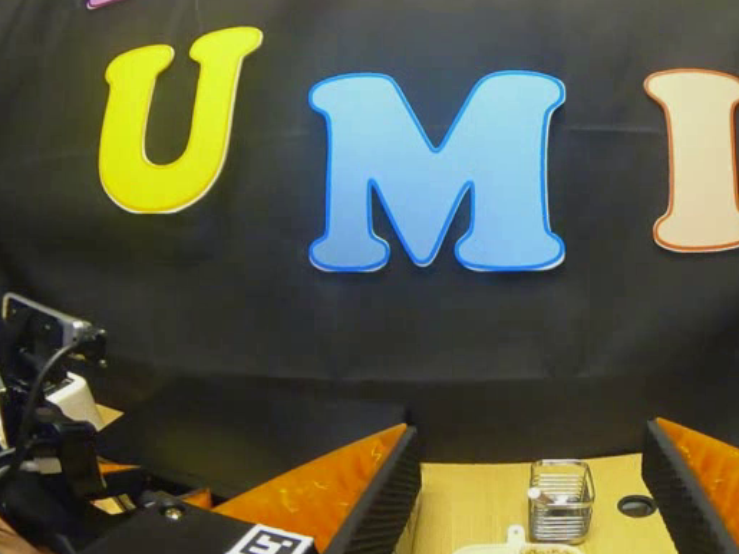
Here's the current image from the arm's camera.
How far is the surface at 518,531 located from the little basket at 560,501, in mm? Just the number. -> 75
Find the distance between the little basket at 560,501 and the camera. I need it in mm. Just the number. -> 436
Depth of the surface at 497,17 from the viewer, in mm? Just the number. -> 506
Distance from camera to the surface at 396,155: does it exceed 300mm? Return a boolean. -> True
What's the distance from my viewpoint to the surface at 713,162, in mm? Just the number. -> 467
Are the camera and the surface at 389,302 separated by more than 300mm? Return a boolean. -> True
What is the depth separation between the surface at 548,546 and the surface at 527,228, the farther of the two, in mm? Just the number. -> 125
